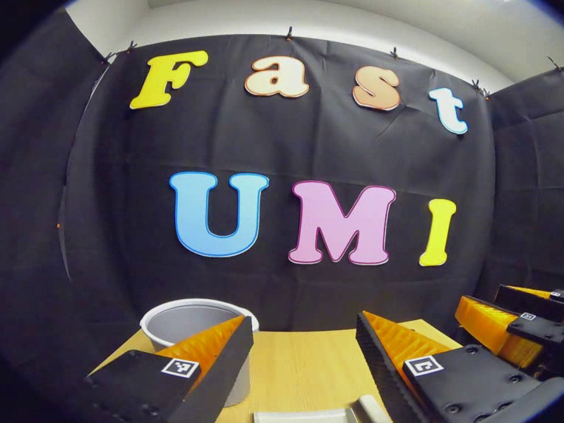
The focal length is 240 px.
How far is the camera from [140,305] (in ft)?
2.04

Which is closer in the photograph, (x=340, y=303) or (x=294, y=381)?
(x=294, y=381)

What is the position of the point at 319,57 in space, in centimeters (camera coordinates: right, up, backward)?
(10.9, 56.7, -60.6)

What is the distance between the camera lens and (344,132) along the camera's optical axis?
0.61 metres

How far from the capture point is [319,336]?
62.6 centimetres

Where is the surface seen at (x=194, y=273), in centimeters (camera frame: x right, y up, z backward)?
(-25.3, -19.7, -62.2)

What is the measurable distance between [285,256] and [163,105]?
2.094 feet

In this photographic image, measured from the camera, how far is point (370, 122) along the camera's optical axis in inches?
24.65

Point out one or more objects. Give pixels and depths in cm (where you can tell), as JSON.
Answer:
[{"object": "grey garbage bin", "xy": [191, 320]}, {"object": "wooden desktop", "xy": [301, 367], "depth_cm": 45.8}, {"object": "white broom", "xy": [375, 413]}]

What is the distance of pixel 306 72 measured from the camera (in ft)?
1.99

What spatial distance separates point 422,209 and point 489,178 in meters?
0.38

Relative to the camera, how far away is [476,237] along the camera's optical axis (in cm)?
63.1

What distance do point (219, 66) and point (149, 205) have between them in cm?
52.3

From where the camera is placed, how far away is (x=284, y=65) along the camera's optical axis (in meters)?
0.60

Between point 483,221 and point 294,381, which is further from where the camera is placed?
point 483,221

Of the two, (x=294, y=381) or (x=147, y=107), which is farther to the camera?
(x=147, y=107)

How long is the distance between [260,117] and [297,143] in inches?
5.29

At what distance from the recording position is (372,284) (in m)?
0.64
